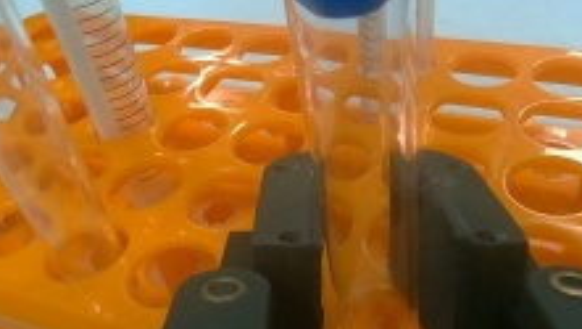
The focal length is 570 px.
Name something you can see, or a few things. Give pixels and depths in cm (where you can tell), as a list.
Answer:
- graduated tube [82, 11]: 13.4 cm
- blue-capped tube [354, 61]

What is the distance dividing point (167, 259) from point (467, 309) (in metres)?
0.069

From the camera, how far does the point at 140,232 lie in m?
0.126

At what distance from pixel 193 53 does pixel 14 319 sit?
0.340ft

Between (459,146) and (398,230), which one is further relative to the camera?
(459,146)

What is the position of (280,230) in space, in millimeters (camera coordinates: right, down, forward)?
(-1, 9, 78)

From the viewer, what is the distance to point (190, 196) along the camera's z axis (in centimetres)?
13.3

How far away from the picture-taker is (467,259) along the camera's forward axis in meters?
0.070

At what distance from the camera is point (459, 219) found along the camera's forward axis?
0.243 ft

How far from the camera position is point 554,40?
25.8 cm

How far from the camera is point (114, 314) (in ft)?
0.356

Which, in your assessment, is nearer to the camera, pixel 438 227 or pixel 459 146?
pixel 438 227

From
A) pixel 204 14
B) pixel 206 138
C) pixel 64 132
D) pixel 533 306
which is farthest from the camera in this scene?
pixel 204 14

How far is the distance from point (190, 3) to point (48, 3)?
222 mm

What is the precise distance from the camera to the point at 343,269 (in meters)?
0.084

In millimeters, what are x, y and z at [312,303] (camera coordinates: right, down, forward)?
(3, 19, 75)

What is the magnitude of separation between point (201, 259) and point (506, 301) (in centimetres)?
6.6

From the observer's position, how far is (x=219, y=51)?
7.80 inches
